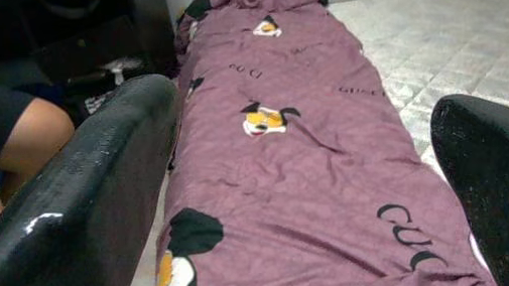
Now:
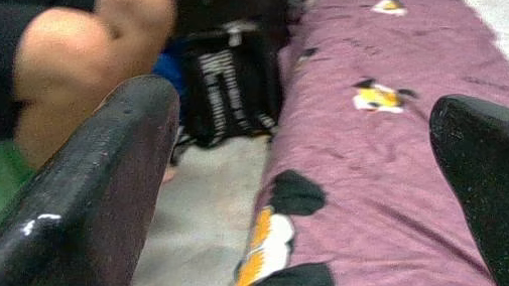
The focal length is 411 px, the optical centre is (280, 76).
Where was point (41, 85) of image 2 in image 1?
out of view
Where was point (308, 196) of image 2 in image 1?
[206, 232]
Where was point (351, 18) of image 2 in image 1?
[233, 44]
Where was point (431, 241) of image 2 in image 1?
[322, 249]
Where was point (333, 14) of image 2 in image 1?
[215, 41]
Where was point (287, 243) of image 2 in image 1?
[189, 285]
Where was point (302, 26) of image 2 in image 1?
[189, 56]
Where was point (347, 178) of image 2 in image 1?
[242, 205]
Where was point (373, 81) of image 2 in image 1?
[259, 103]
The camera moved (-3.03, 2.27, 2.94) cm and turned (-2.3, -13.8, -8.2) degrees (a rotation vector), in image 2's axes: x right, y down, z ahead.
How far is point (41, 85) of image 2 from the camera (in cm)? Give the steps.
Same point in image 1: out of view, so can't triangulate
Depth by eye: about 55.7 cm
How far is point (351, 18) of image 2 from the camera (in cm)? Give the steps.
Same point in image 1: (233, 44)
Lens distortion: small
With the camera's turn undone = (233, 44) rotated by (2.3, 13.8, 8.2) degrees = (338, 28)
Disparity in x = 338 - 351 = -13 px
Pixels from centre = 338 - 280 = 58 px
Depth = (focal length * move right - pixels from centre * move ahead) / disparity = (411 * (-3.03) - 58 * 2.94) / (-13) = (-1245.33 - 170.52) / (-13) = -1415.85 / (-13) = 108.9 cm
